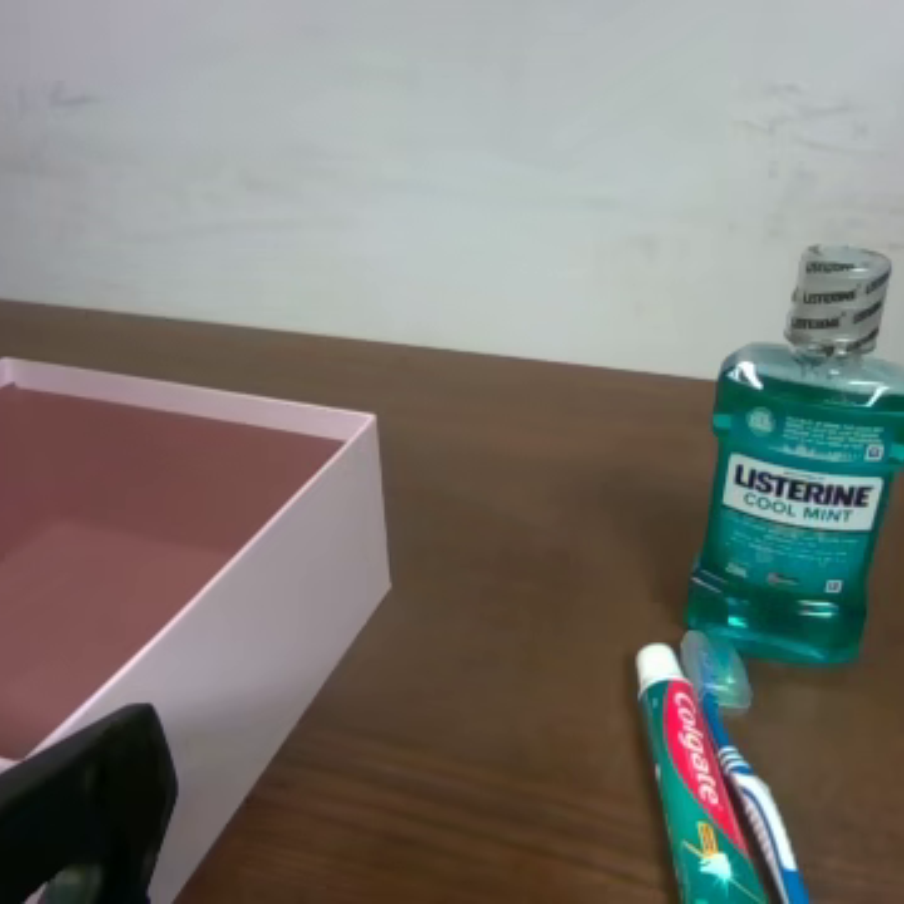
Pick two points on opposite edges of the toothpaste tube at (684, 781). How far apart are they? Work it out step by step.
Physical span ≈ 2.2 cm
Opposite edges: (659, 790), (721, 769)
Apparent span = sqrt((721 - 659)^2 + (790 - 769)^2) = 65 px
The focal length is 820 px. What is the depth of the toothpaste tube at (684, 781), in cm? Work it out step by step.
Depth = focal length * physical span / apparent span = 820 * 2.2 / 65 = 27.8 cm
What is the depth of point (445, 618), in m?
0.377
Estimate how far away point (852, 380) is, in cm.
29.5
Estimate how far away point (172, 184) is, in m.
0.642
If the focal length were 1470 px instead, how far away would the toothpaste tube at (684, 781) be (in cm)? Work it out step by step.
Depth = focal length * physical span / apparent span = 1470 * 2.2 / 65 = 49.8 cm
